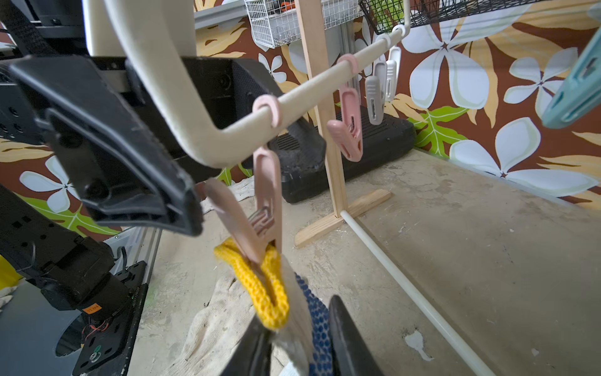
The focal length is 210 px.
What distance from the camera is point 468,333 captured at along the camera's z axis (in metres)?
0.244

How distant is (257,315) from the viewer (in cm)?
7.8

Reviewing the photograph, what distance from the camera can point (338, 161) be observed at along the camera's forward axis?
0.358m

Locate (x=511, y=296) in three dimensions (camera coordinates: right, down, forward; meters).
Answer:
(0.262, 0.125, 0.260)

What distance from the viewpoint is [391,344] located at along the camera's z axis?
0.257 meters

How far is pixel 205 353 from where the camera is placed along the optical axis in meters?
0.306

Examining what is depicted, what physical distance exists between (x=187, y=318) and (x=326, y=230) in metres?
0.284

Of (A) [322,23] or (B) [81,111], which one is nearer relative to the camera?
(B) [81,111]

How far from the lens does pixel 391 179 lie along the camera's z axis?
49.3 centimetres

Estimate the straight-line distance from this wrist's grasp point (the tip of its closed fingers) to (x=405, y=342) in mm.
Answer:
238

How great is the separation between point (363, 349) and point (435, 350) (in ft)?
0.837

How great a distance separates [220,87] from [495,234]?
42.2 centimetres

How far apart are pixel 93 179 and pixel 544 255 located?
1.548ft

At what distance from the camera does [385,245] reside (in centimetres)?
36.3

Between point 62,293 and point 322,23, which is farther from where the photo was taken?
point 62,293

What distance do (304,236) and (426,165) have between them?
1.085 feet

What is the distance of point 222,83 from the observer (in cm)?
12.8

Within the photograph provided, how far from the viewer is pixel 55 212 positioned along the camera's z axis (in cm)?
55.8

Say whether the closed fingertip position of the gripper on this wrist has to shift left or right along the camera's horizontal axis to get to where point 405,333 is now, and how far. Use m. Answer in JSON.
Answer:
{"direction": "right", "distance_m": 0.131}

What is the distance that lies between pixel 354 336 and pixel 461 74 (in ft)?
1.773

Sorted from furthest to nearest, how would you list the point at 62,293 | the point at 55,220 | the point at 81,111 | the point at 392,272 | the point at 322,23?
the point at 55,220 → the point at 62,293 → the point at 392,272 → the point at 322,23 → the point at 81,111

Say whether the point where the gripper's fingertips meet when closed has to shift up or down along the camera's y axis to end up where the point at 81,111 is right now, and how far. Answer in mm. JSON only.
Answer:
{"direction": "up", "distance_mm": 73}

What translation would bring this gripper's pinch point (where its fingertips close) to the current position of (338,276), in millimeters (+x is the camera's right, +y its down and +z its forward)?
(63, 85, 248)

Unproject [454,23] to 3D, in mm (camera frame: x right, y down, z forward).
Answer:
(298, -293, 403)

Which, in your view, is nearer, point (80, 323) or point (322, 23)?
point (322, 23)

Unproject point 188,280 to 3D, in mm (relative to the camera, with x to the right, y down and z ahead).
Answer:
(-224, 175, 425)

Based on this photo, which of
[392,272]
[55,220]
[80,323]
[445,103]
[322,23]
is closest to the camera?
[322,23]
